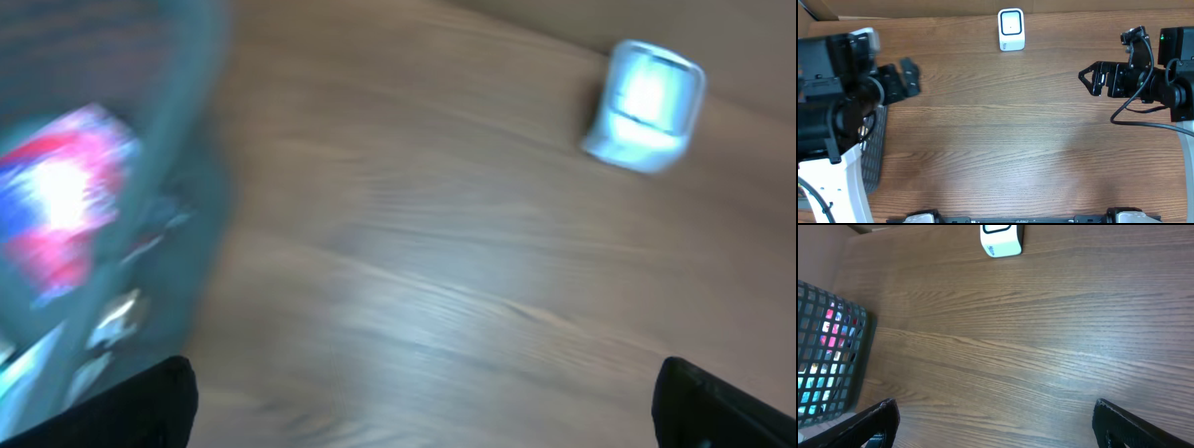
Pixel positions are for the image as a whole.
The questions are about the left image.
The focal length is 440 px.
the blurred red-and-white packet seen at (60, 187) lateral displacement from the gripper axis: Left 12.1 inches.
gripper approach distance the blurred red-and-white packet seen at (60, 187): 10.9 inches.
